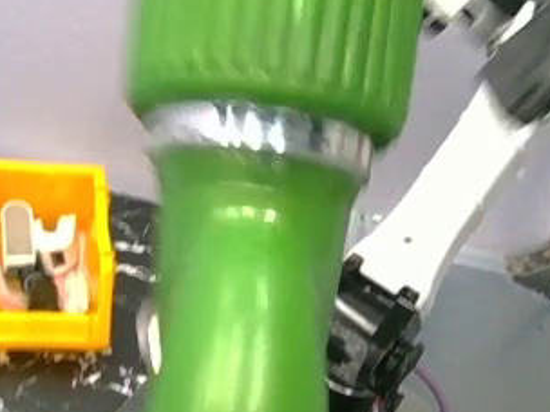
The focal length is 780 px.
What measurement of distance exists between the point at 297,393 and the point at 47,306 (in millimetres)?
595

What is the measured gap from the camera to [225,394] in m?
0.078

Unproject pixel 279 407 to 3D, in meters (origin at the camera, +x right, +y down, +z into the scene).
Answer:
(0.000, 0.020, 0.077)

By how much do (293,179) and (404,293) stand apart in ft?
1.528

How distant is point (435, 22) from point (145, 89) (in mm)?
165

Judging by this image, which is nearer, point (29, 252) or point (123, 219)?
point (29, 252)

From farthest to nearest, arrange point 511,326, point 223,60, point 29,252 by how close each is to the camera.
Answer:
1. point 511,326
2. point 29,252
3. point 223,60

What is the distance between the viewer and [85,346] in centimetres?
60.4

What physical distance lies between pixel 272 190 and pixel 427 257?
1.553 feet

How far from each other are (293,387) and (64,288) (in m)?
0.610

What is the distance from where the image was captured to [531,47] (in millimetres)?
165

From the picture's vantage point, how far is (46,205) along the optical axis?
27.77 inches

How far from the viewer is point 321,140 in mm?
89

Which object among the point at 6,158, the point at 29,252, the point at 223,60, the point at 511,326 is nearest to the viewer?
the point at 223,60

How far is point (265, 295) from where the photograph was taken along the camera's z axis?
0.272 ft

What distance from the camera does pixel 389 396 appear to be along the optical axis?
1.933 feet

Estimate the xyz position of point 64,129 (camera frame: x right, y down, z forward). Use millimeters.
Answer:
(-222, -80, 826)

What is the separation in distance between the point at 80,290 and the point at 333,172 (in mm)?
600

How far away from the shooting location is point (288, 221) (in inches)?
3.43

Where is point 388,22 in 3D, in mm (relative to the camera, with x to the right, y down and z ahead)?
(13, -21, 93)

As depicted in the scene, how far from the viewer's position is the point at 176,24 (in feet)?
0.298

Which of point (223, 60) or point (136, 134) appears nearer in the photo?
point (223, 60)

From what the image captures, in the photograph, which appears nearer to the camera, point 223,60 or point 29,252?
point 223,60
